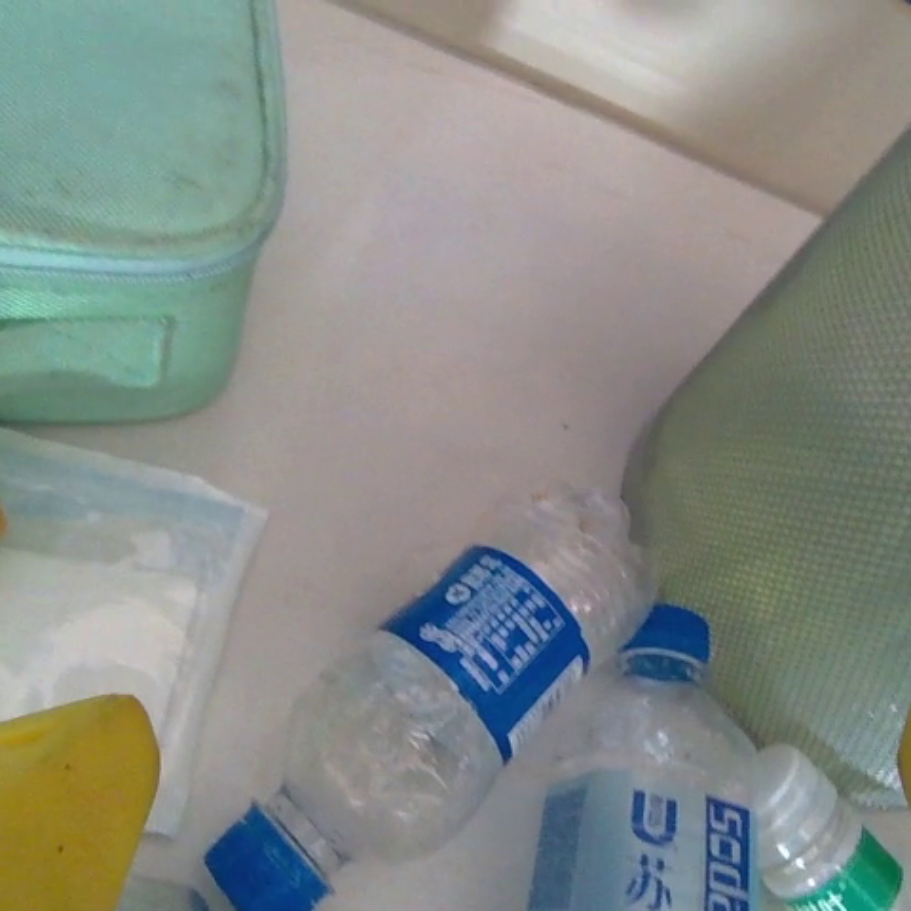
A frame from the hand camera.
Input: Scanning the photo from the right edge inward, does the white-capped bottle at (822, 862) show up earlier than the pale blue label at (629, 843)? Return JSON.
Output: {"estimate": "yes"}
Input: When the slanted blue-labelled bottle at (405, 735) and the pale blue label at (629, 843) are slid together sideways, which edge of the slanted blue-labelled bottle at (405, 735) makes contact, right or left? Return JSON.
Output: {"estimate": "right"}
Input: If the slanted blue-labelled bottle at (405, 735) were pushed toward the right edge of the photo, would it get horizontally farther from the white-capped bottle at (822, 862)? Return JSON.
Output: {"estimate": "no"}
